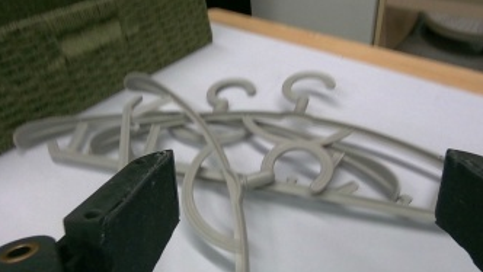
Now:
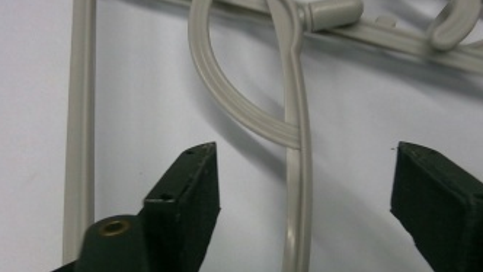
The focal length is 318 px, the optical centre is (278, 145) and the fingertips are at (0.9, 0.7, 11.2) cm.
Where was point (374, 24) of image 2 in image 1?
[284, 181]
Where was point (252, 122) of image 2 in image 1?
[216, 241]
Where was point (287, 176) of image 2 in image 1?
[235, 270]
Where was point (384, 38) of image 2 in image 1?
[289, 189]
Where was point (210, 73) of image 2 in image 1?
[193, 216]
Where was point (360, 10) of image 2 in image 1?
[273, 176]
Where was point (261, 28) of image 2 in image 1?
[223, 189]
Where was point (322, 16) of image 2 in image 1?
[252, 181]
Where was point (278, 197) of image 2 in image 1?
out of view
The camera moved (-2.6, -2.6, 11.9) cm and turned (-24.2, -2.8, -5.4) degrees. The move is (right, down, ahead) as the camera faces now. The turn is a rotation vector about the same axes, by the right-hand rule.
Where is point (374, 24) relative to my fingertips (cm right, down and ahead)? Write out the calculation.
Match in image 1: (284, 181)
Lens distortion: small
Corrected for the turn = (284, 181) rotated by (24.2, 2.8, 5.4) degrees = (303, 45)
Parallax in x = 303 - 374 = -71 px
Pixels from centre = 303 - 278 = 25 px
Depth = (focal length · move right - pixels from centre · move ahead) / parallax = (318 · (-2.6) - 25 · 11.9) / (-71) = (-826.8 - 297.5) / (-71) = -1124.3 / (-71) = 15.8 cm
Right of the camera = (x - centre x) · depth / focal length = (374 - 278) · 15.8 / 318 = 4.8 cm
Down from the camera = (y - centre y) · depth / focal length = (24 - 145) · 15.8 / 318 = -6.0 cm
Offset = (right, down, depth) - fingertips = (4.8, -6.0, 15.8) - (0.9, 0.7, 11.2) = (3.9, -6.7, 4.6) cm
Is that point where the fingertips would close? no
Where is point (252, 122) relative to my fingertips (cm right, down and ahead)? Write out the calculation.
Match in image 1: (216, 241)
Lens distortion: small, but there's too little parallax to triangulate reliably
Depth by eye ≈ 13.5 cm
Right of the camera = (x - centre x) · depth / focal length = (252 - 278) · 13.5 / 318 = -1.1 cm
Down from the camera = (y - centre y) · depth / focal length = (122 - 145) · 13.5 / 318 = -1.0 cm
Offset = (right, down, depth) - fingertips = (-1.1, -1.0, 13.5) - (0.9, 0.7, 11.2) = (-2.0, -1.7, 2.3) cm
Is that point where the fingertips would close? no
